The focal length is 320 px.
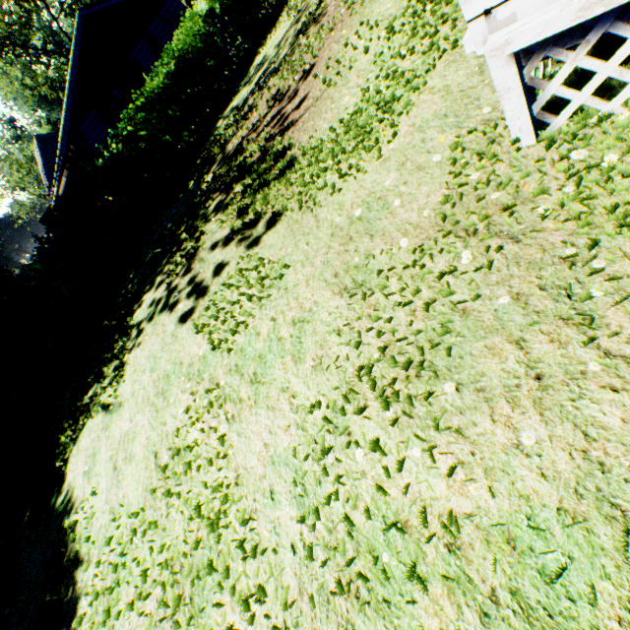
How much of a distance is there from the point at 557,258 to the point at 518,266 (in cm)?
22

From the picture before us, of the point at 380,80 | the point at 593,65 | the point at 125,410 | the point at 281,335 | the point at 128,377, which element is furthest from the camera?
the point at 128,377

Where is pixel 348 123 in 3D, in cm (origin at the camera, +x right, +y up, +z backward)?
(52, 292, -480)

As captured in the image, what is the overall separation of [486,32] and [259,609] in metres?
4.47

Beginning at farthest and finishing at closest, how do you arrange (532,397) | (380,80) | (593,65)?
1. (380,80)
2. (593,65)
3. (532,397)

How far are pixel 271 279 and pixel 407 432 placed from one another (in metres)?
2.81

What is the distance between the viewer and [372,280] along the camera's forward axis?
10.4 feet

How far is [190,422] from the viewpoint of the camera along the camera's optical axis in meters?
3.97

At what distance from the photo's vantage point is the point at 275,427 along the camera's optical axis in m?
3.05

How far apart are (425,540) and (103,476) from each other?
16.9ft

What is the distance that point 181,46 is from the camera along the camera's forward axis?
11.9 meters

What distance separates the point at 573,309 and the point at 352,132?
3.89 meters

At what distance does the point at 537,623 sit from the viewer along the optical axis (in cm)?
141

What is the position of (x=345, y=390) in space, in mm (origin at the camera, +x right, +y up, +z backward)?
(264, -662, -2770)

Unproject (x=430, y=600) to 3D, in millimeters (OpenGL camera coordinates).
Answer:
(646, -1598, -1760)

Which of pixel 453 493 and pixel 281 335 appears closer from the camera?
pixel 453 493

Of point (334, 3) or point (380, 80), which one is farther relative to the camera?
point (334, 3)

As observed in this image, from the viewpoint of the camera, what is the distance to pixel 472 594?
162 centimetres

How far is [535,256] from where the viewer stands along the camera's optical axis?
2.20 m

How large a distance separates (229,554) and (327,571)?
1.08m

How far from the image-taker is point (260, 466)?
3020 millimetres

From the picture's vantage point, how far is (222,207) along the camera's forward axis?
6.84 metres

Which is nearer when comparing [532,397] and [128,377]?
[532,397]
